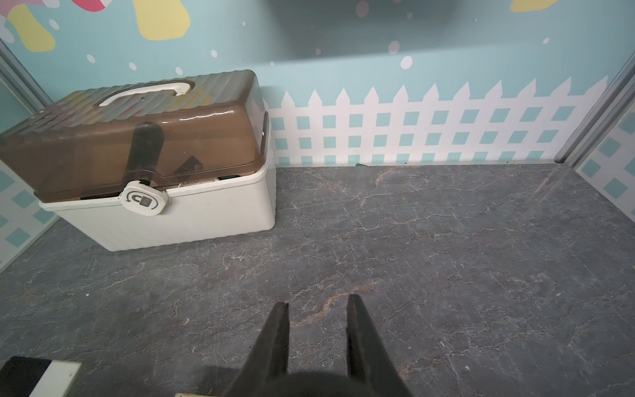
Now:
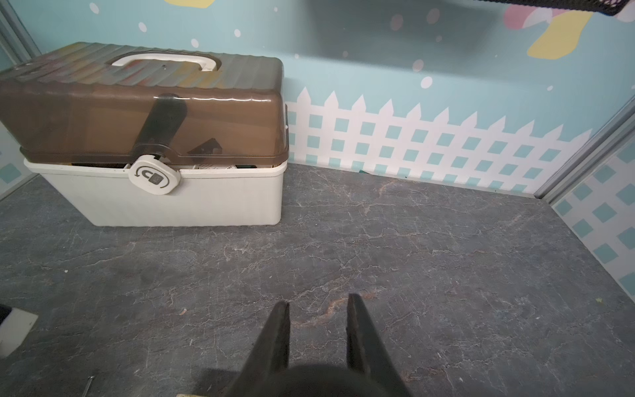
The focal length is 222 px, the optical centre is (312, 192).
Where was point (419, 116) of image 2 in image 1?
[406, 98]
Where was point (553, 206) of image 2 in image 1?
[577, 169]
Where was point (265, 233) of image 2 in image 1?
[261, 239]
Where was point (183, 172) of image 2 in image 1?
[169, 191]
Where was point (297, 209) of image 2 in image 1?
[292, 211]
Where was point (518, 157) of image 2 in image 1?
[526, 122]
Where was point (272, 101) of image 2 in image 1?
[235, 112]
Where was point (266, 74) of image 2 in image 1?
[232, 87]
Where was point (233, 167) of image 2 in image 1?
[216, 179]
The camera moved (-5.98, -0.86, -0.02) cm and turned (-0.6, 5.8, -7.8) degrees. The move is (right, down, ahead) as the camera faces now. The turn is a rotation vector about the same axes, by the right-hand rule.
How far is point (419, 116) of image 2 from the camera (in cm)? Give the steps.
Same point in image 1: (406, 98)
Lens distortion: small
Without the rotation = (406, 98) rotated by (0.6, -5.8, 7.8) degrees = (392, 111)
Parallax in x = 392 - 419 = -27 px
Pixels from centre = 392 - 312 = 80 px
Depth = (focal length · move right - pixels from centre · move ahead) / parallax = (222 · (-5.98) - 80 · (-0.02)) / (-27) = (-1327.56 - (-1.6)) / (-27) = -1325.96 / (-27) = 49.1 cm
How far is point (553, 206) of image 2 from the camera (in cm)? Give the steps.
Same point in image 1: (577, 169)
Lens distortion: small
Without the rotation = (577, 169) rotated by (0.6, -5.8, 7.8) degrees = (529, 200)
Parallax in x = 529 - 553 = -24 px
Pixels from centre = 529 - 312 = 217 px
Depth = (focal length · move right - pixels from centre · move ahead) / parallax = (222 · (-5.98) - 217 · (-0.02)) / (-24) = (-1327.56 - (-4.34)) / (-24) = -1323.22 / (-24) = 55.1 cm
